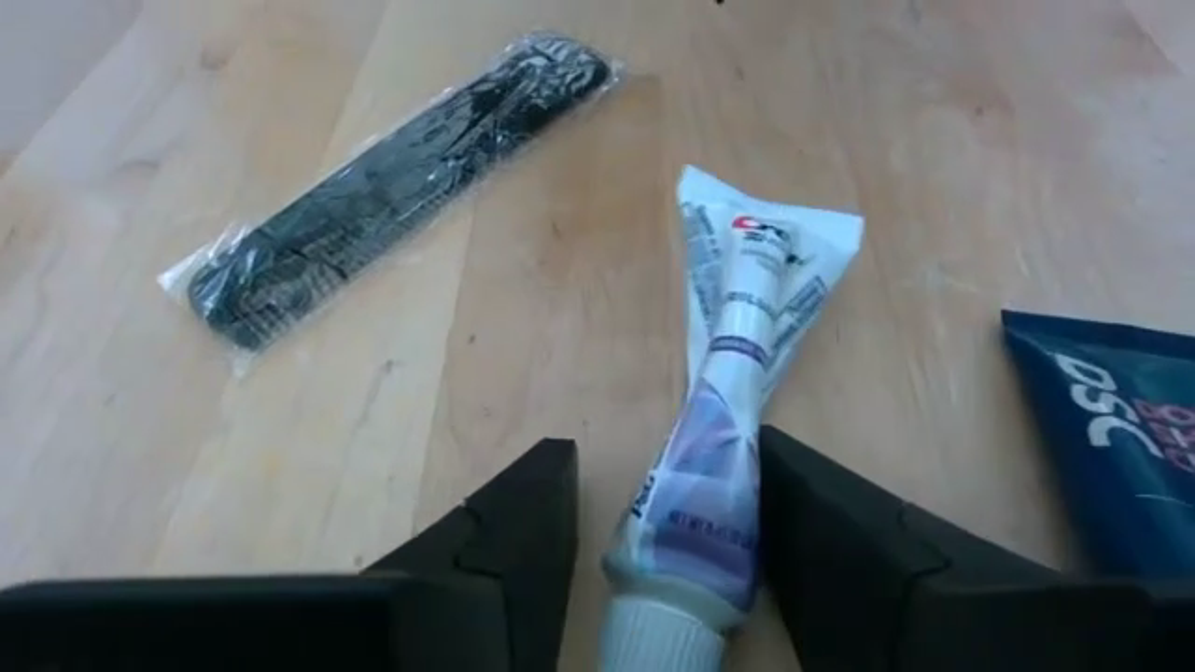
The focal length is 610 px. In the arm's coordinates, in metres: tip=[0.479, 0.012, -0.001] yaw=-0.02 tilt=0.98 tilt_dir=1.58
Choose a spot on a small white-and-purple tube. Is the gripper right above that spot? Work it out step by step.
Small white-and-purple tube: pixel (731, 374)
Spot straight below the gripper: (658, 449)
Error right in the image ≈ 0.012 m
Error up in the image ≈ 0.005 m
Image right, in the arm's axes = (cos(yaw), sin(yaw)) = (cos(-0.02), sin(-0.02)) = (1.000, -0.020)
Image up, in the arm's axes = (-sin(yaw), cos(yaw)) = (0.020, 1.000)
Move = error right × image right + error up × image up = 0.012 × (1.000, -0.020) + 0.005 × (0.020, 1.000) = (0.012, 0.005) m
Goal = tip + move = (0.479, 0.012) + (0.012, 0.005) = (0.491, 0.017) m
Length of the move = √(0.012² + 0.005²) = 0.013 m
Lined up (within 0.02 m)? 0.013 < 0.02, so yes
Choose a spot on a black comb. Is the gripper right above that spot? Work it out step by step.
Black comb: pixel (393, 178)
Spot straight below the gripper: (658, 449)
Error right in the image ≈ -0.064 m
Error up in the image ≈ 0.077 m
Image right, in the arm's axes = (cos(yaw), sin(yaw)) = (cos(-0.02), sin(-0.02)) = (1.000, -0.020)
Image up, in the arm's axes = (-sin(yaw), cos(yaw)) = (0.020, 1.000)
Move = error right × image right + error up × image up = -0.064 × (1.000, -0.020) + 0.077 × (0.020, 1.000) = (-0.062, 0.078) m
Goal = tip + move = (0.479, 0.012) + (-0.062, 0.078) = (0.417, 0.090) m
Length of the move = √((-0.062)² + 0.078²) = 0.100 m
Lined up (within 0.02 m)? 0.100 ≥ 0.02, so no
